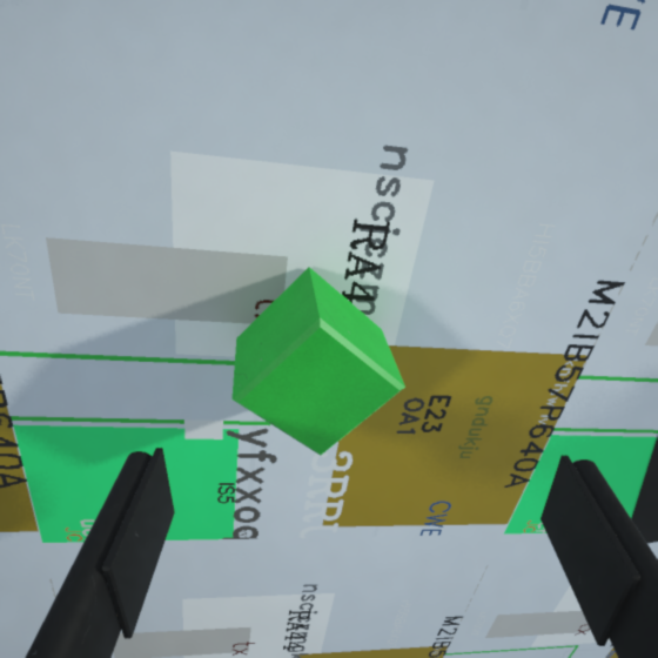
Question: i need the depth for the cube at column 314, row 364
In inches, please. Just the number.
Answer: 5.5

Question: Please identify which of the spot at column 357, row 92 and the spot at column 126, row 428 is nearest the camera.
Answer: spot at column 357, row 92

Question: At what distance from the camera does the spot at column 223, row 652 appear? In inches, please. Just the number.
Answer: 11.2

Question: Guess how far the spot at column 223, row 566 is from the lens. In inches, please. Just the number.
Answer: 9.6

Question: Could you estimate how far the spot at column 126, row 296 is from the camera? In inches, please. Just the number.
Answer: 6.4

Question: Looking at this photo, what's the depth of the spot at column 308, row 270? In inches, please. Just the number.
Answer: 6.3

